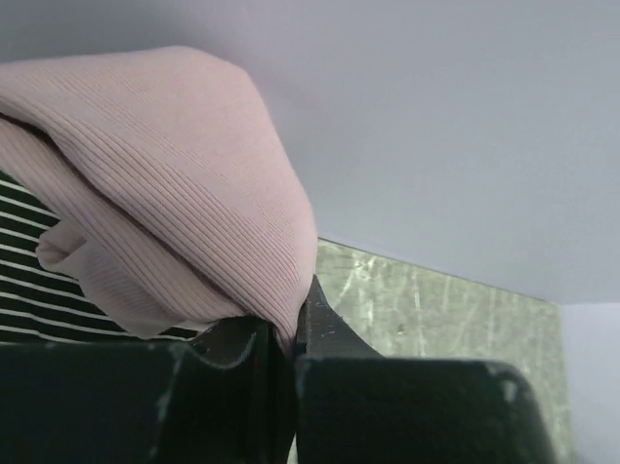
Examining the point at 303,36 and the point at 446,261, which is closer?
the point at 303,36

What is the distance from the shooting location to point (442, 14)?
0.146 m

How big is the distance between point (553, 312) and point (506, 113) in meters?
0.844

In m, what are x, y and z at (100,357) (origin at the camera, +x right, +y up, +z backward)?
(-0.018, -0.011, -0.033)

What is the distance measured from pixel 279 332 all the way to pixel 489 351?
666mm

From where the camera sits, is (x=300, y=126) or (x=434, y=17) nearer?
(x=434, y=17)

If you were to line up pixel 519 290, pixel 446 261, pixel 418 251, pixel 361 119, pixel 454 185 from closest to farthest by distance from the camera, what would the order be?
pixel 361 119, pixel 454 185, pixel 418 251, pixel 446 261, pixel 519 290

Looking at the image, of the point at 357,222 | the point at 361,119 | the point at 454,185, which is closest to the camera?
the point at 361,119

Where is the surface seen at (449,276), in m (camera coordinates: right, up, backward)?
(0.220, -0.070, -0.602)

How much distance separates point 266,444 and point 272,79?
0.536 ft

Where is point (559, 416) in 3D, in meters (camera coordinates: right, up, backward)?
(0.528, -0.391, -0.798)

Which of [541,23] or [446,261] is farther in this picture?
[446,261]

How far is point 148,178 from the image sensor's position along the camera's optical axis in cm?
9.3

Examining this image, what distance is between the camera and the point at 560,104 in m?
0.198

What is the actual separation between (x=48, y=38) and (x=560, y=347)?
104.5cm

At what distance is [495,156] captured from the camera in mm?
249

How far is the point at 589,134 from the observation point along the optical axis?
0.733 feet

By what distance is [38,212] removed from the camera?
9.59 inches

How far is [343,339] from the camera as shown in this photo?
0.082m

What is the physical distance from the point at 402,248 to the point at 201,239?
0.407m

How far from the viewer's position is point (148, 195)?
0.303 feet

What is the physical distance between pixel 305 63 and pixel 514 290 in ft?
2.301

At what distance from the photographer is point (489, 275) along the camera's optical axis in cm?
60.6
